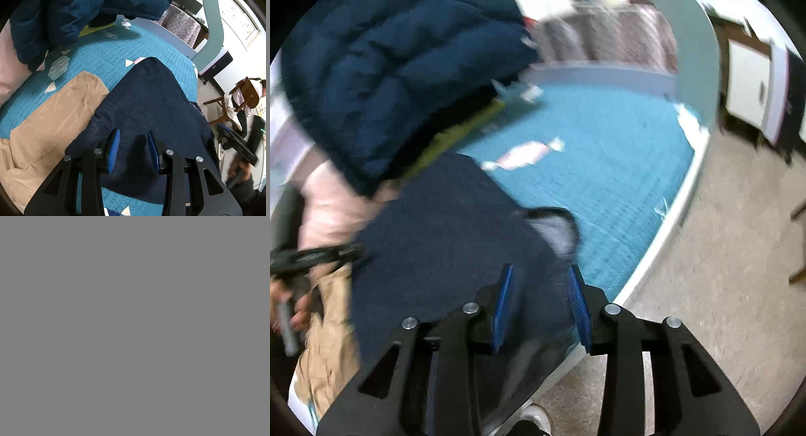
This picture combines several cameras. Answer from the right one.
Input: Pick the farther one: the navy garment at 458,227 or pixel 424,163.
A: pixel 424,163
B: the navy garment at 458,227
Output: A: pixel 424,163
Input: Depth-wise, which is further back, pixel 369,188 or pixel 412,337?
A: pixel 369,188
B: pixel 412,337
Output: A: pixel 369,188
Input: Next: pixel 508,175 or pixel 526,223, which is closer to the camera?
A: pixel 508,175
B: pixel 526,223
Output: B: pixel 526,223
